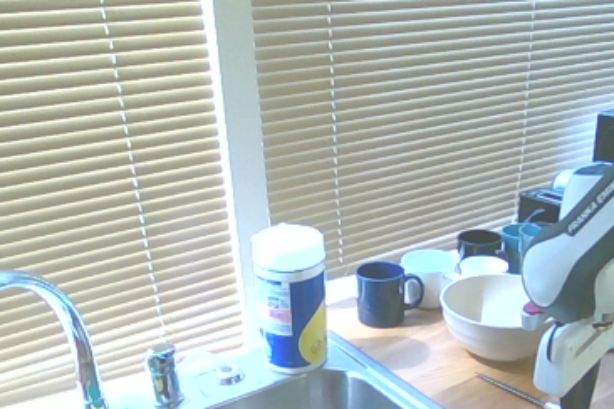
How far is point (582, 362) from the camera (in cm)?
79.9
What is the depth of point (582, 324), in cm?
77.8
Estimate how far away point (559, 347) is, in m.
0.755
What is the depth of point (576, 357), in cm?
77.9
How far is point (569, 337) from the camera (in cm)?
75.6
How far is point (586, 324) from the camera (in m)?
0.782
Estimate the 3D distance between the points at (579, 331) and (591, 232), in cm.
21.0
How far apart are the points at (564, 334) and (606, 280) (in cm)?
14.5
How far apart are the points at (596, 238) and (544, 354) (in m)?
0.216
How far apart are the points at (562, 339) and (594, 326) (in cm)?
6.2
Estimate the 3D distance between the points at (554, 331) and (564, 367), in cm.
4.4
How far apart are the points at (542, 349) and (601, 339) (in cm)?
11.0
